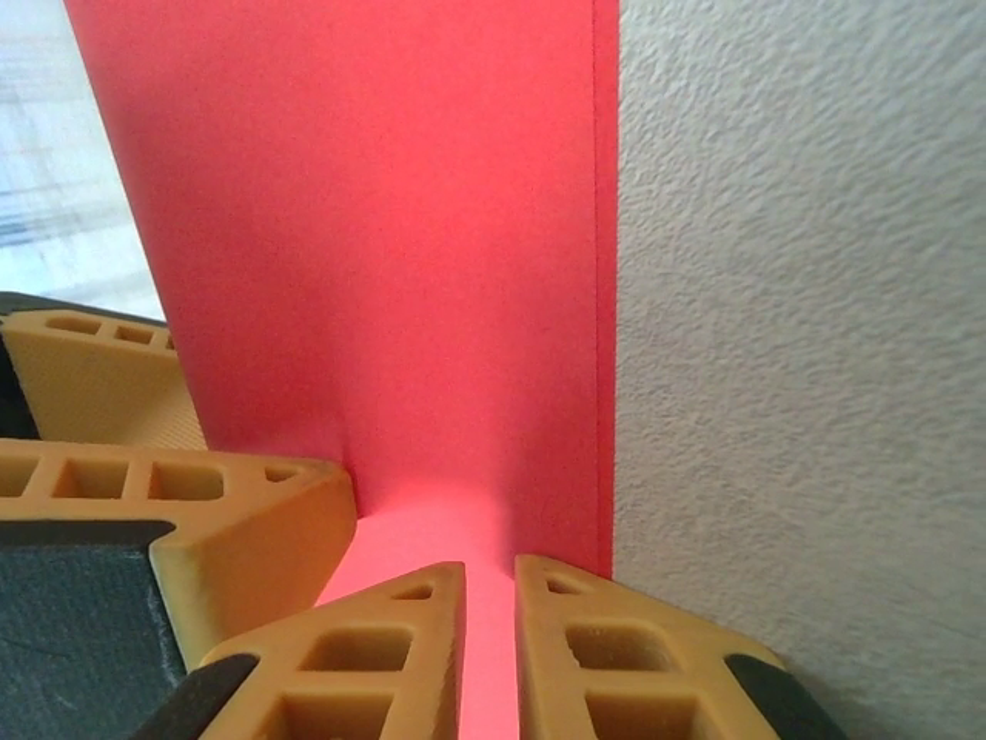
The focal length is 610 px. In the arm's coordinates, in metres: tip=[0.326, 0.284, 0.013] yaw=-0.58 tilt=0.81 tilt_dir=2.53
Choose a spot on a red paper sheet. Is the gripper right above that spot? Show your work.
Red paper sheet: at (372, 184)
Spot straight below the gripper: (506, 576)
Error right in the image ≈ -0.020 m
Error up in the image ≈ 0.058 m
Image right, in the arm's axes = (cos(yaw), sin(yaw)) = (cos(-0.58), sin(-0.58)) = (0.836, -0.548)
Image up, in the arm's axes = (-sin(yaw), cos(yaw)) = (0.548, 0.836)
Move = error right * image right + error up * image up = -0.020 * (0.836, -0.548) + 0.058 * (0.548, 0.836) = (0.015, 0.059) m
New position = tip + move = (0.326, 0.284) + (0.015, 0.059) = (0.341, 0.343) m
Length of the move = sqrt(0.015^2 + 0.059^2) = 0.061 m
Lined up (within 0.02 m)? 0.061 >= 0.02, so no
